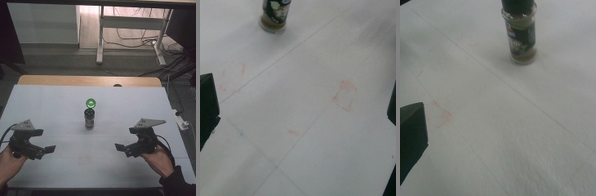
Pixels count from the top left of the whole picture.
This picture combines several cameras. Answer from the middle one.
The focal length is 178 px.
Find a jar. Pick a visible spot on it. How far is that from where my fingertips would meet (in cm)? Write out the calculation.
Where the fingertips would meet: at (300, 90), depth ≈ 10.8 cm
Jar: at (274, 16), depth ≈ 24.2 cm
Forward = object depth − fingertip depth = 24.2 − 10.8 = 13.4 cm
Right of the fingertips ≈ -2.9 cm
Down from the fingertips ≈ -10.7 cm
Distance = √(forward² + right² + down²) = √(13.4² + (-2.9)² + (-10.7)²) = 17.4 cm
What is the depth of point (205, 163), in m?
0.17
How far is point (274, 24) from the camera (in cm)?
25.4
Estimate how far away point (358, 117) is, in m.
0.23
